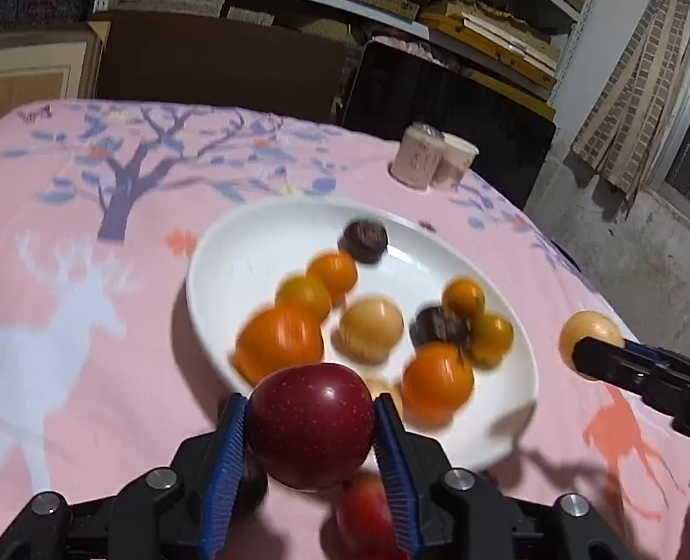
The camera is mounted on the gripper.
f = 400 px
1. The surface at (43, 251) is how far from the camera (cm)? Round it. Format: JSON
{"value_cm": 22}
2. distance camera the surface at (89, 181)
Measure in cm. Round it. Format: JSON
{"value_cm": 32}
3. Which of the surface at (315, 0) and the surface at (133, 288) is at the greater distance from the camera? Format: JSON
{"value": "surface at (315, 0)"}
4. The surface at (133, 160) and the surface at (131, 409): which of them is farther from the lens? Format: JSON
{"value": "surface at (133, 160)"}
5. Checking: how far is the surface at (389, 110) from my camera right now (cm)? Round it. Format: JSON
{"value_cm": 132}
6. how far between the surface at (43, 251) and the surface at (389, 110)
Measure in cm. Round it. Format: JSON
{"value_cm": 131}
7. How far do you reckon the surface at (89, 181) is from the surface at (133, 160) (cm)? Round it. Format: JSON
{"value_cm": 7}
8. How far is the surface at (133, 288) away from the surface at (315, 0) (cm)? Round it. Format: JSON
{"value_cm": 131}
